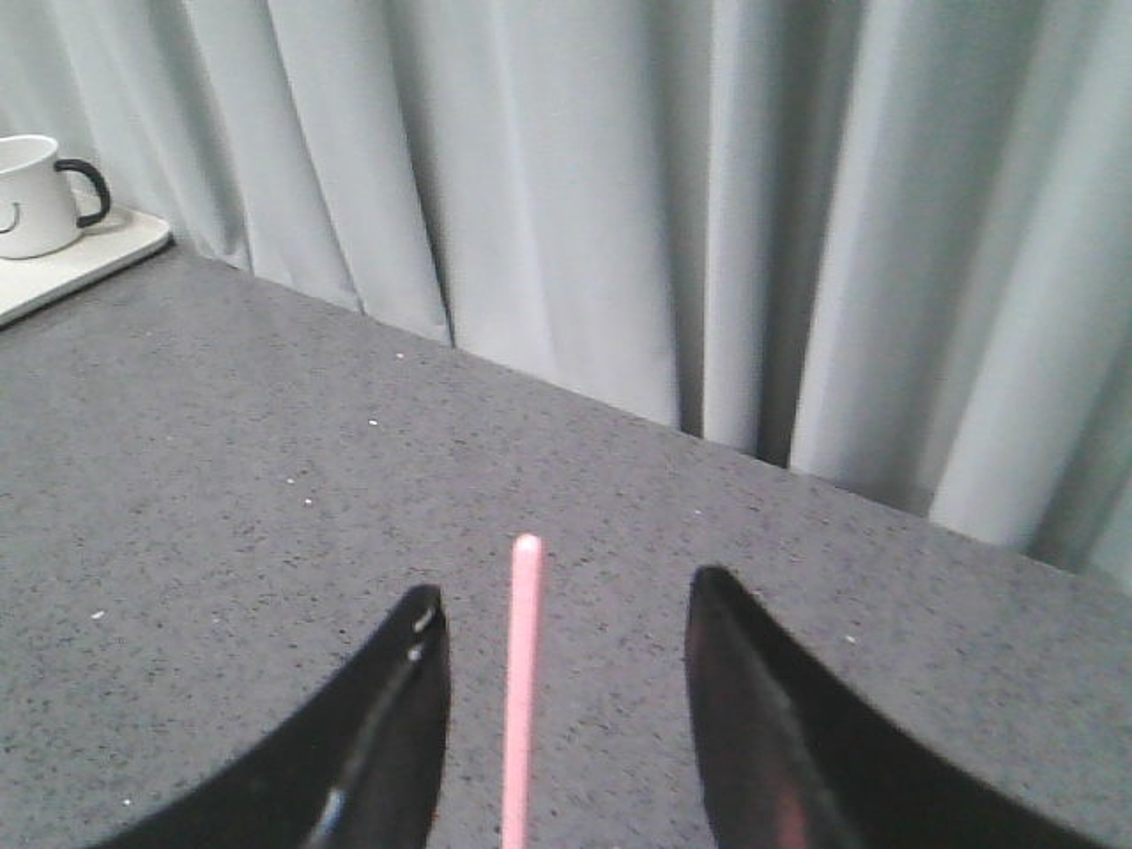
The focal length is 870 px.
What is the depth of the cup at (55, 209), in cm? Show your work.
Physical size ≈ 10.2 cm
Opposite edges: (55, 140), (55, 250)
Apparent size = 250 − 140 = 110 px
Depth = focal length × physical size / apparent size = 870 × 10.2 / 110 = 80.7 cm
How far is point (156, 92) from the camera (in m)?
0.70
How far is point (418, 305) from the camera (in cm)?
65.9
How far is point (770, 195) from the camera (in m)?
0.47
